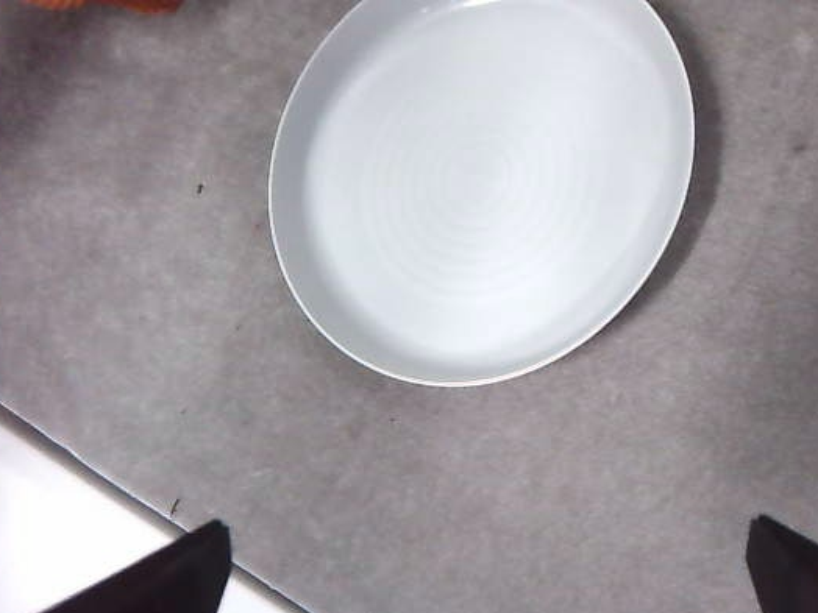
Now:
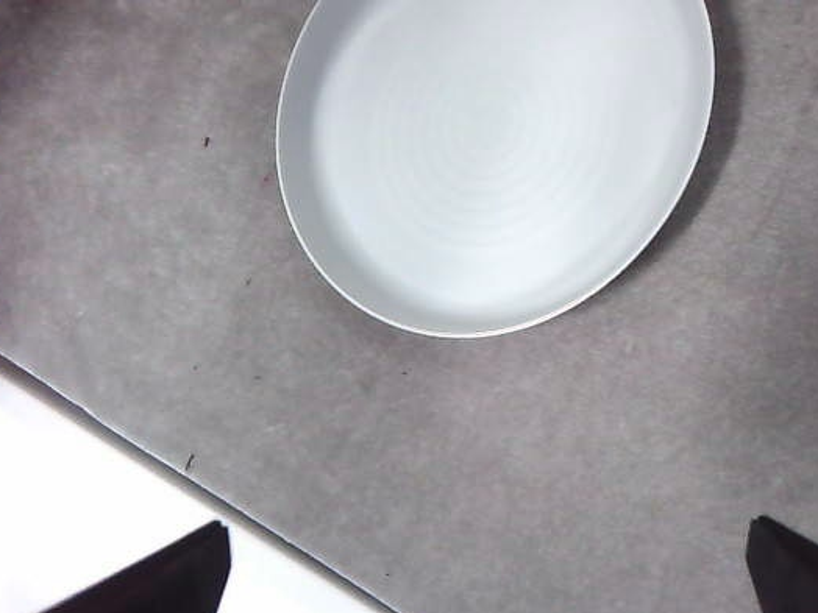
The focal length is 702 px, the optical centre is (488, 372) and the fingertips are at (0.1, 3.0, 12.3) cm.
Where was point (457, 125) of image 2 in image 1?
[446, 176]
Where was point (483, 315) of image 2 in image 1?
[470, 364]
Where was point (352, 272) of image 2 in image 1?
[341, 319]
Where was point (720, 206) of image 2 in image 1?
[701, 262]
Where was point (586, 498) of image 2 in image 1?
[572, 546]
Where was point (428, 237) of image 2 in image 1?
[417, 286]
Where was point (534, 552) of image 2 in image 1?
[521, 602]
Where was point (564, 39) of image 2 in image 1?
[550, 96]
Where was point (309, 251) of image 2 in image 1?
[299, 298]
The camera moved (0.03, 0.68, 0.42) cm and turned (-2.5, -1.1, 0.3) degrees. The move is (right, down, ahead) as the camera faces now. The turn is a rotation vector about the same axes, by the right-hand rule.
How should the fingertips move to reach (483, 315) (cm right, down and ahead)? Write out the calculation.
Match in image 1: (470, 364)
Lens distortion: small
Without the rotation = (470, 364) rotated by (2.5, 1.1, -0.3) degrees = (483, 333)
Disparity in y = 333 − 315 = 18 px
Pixels from centre = 333 − 372 = -39 px
Depth = (focal length × move down − pixels from centre × move ahead) ÷ disparity = (702 × 0.68 − (-39) × 0.42) ÷ 18 = (477.36 − (-16.38)) ÷ 18 = 493.74 ÷ 18 = 27.4 cm
Right of the camera = (x − centre x) × depth ÷ focal length = (483 − 488) × 27.4 ÷ 702 = -0.2 cm
Down from the camera = (y − centre y) × depth ÷ focal length = (315 − 372) × 27.4 ÷ 702 = -2.2 cm
Offset = (right, down, depth) − fingertips = (-0.2, -2.2, 27.4) − (0.1, 3.0, 12.3) = (-0.3, -5.2, 15.1) cm
Would the fingertips close on that exact spot? no
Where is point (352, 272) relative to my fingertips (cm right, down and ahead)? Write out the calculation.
Match in image 1: (341, 319)
Lens distortion: small
Without the rotation = (341, 319) rotated by (2.5, 1.1, -0.3) degrees = (354, 289)
Disparity in y = 289 − 272 = 17 px
Pixels from centre = 289 − 372 = -83 px
Depth = (focal length × move down − pixels from centre × move ahead) ÷ disparity = (702 × 0.68 − (-83) × 0.42) ÷ 17 = (477.36 − (-34.86)) ÷ 17 = 512.22 ÷ 17 = 30.1 cm
Right of the camera = (x − centre x) × depth ÷ focal length = (352 − 488) × 30.1 ÷ 702 = -5.8 cm
Down from the camera = (y − centre y) × depth ÷ focal length = (272 − 372) × 30.1 ÷ 702 = -4.3 cm
Offset = (right, down, depth) − fingertips = (-5.8, -4.3, 30.1) − (0.1, 3.0, 12.3) = (-5.9, -7.3, 17.8) cm
Would the fingertips close on that exact spot? no
